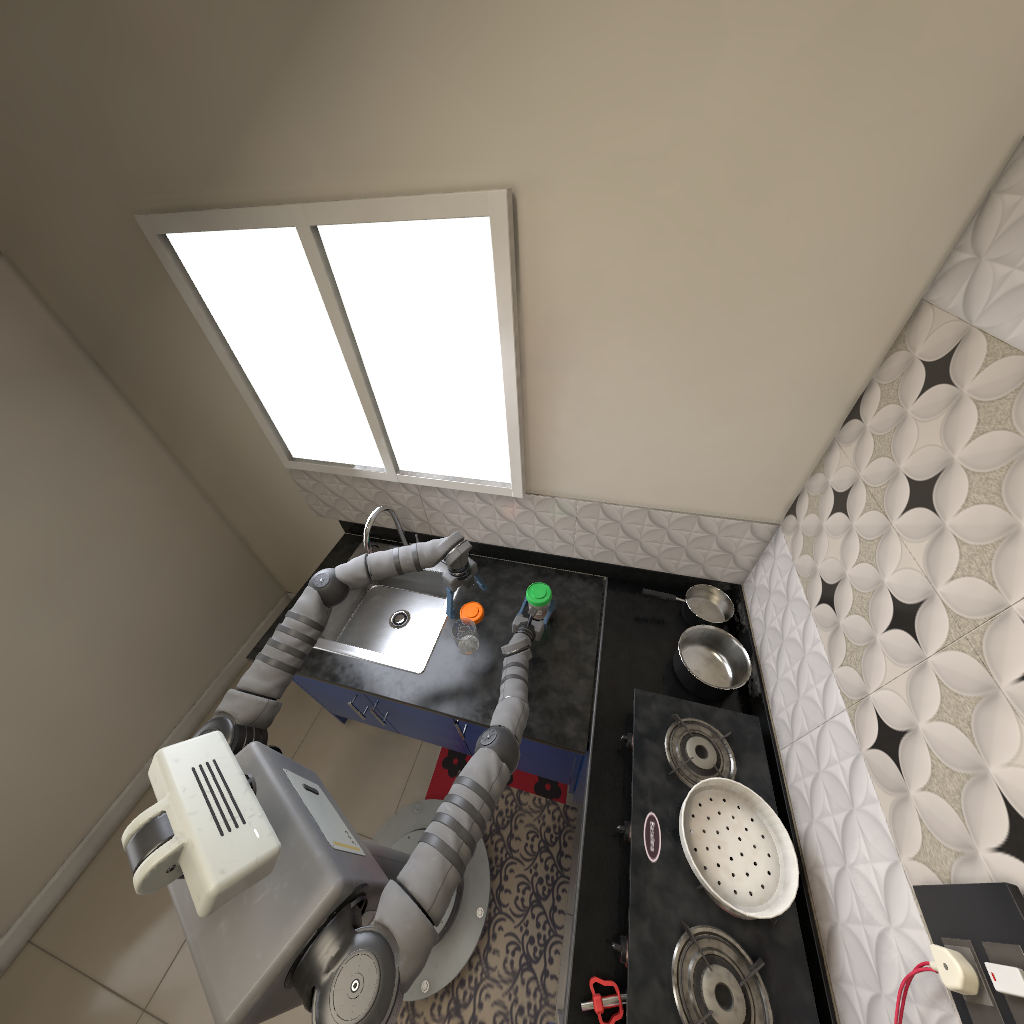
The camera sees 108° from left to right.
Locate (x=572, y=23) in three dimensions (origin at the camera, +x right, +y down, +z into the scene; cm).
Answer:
(9.5, -76.5, 57.3)

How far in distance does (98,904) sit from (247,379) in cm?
218.2

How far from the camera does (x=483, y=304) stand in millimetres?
876

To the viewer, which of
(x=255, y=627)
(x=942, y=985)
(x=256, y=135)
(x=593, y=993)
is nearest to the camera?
(x=942, y=985)

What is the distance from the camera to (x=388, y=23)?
622 millimetres

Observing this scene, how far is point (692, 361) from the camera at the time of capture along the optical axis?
0.856 m

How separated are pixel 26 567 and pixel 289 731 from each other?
125.1 cm

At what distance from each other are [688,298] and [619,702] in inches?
43.03

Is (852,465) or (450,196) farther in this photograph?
(852,465)

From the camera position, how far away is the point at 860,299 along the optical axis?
70.6 centimetres

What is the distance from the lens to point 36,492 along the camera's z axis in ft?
4.231

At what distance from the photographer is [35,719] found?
1.363 m

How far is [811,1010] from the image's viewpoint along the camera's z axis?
0.646m

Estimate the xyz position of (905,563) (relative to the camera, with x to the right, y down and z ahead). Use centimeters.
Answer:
(68.7, 9.0, 63.8)

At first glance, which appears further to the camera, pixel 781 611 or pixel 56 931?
pixel 56 931

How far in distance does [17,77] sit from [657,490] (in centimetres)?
182.2

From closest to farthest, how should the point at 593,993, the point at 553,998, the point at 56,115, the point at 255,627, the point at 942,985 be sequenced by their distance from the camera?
the point at 942,985
the point at 593,993
the point at 56,115
the point at 553,998
the point at 255,627

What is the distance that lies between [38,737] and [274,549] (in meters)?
1.034

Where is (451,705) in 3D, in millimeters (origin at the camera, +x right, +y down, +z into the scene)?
(-189, 605, 1143)

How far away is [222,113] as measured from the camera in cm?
76.5

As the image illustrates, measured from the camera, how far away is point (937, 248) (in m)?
0.636

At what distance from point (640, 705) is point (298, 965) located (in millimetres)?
837

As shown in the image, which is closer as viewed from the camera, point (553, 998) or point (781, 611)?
point (781, 611)
